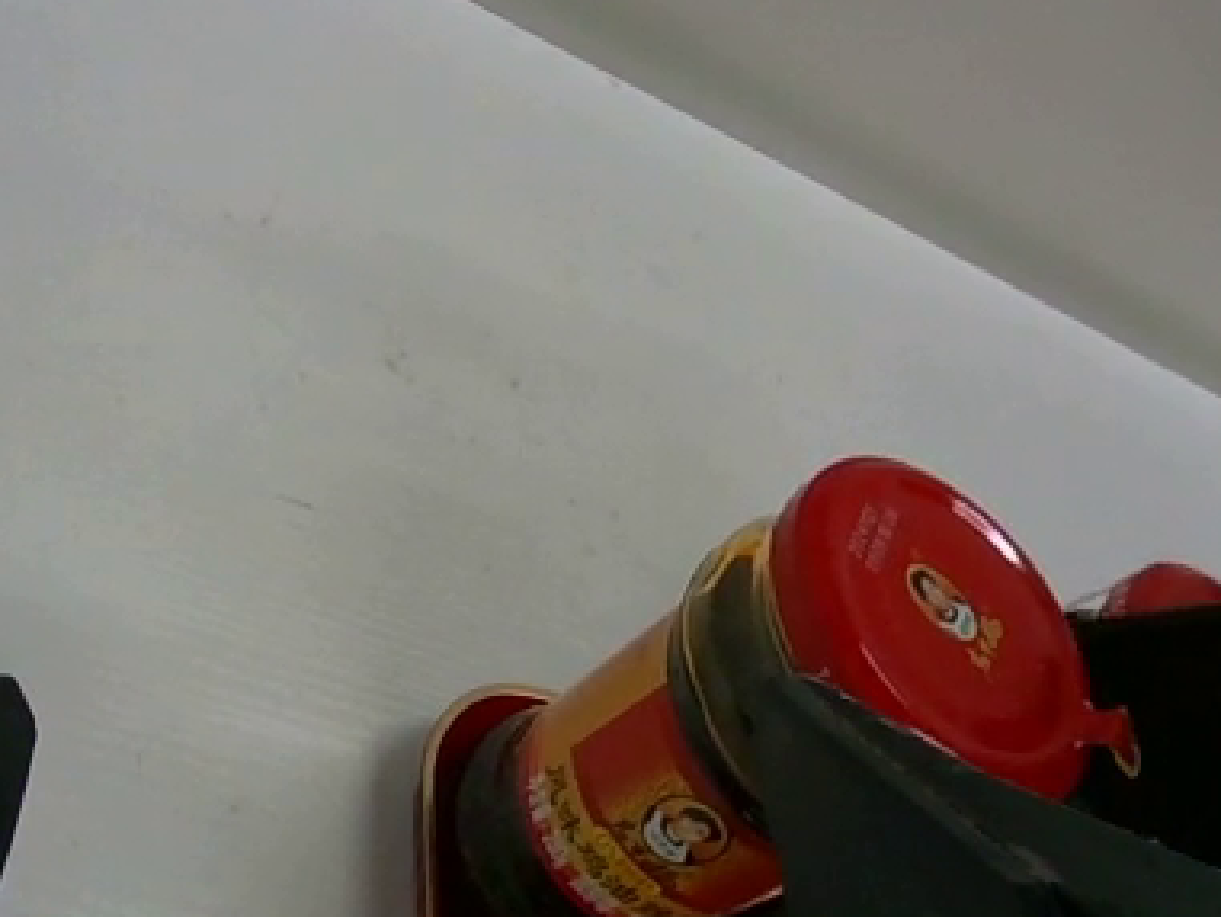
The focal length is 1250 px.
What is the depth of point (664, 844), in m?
0.232
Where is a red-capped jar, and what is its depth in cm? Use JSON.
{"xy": [610, 819], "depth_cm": 24.0}
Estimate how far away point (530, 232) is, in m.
0.444
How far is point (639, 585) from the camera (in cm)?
38.0
